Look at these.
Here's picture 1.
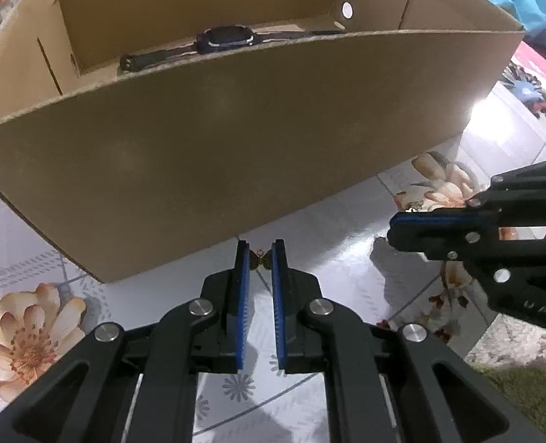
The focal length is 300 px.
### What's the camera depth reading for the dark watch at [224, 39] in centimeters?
22.7 cm

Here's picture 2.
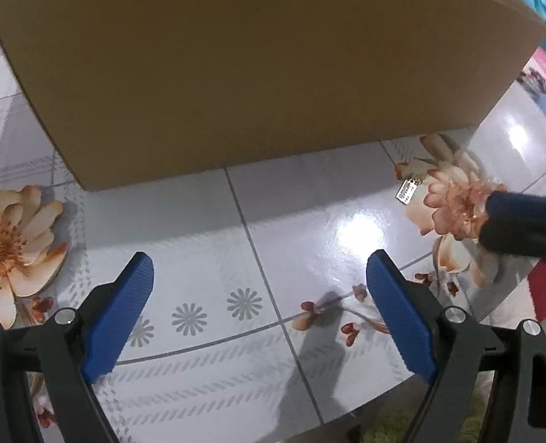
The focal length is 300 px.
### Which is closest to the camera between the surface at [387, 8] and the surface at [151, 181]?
the surface at [387, 8]

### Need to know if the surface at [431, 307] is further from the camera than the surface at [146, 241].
no

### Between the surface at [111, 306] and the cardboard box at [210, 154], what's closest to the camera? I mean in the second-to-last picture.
the cardboard box at [210, 154]

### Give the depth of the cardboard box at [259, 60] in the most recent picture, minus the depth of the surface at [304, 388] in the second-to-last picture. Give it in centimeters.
-3.5 cm

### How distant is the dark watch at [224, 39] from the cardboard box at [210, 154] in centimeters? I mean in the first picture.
19.5 cm

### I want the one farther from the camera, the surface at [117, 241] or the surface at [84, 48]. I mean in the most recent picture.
the surface at [117, 241]

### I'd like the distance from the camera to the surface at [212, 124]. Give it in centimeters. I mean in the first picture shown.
7.9 cm

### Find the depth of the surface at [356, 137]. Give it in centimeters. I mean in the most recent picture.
16.9 cm

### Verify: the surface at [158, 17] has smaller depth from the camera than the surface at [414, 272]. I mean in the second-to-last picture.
no

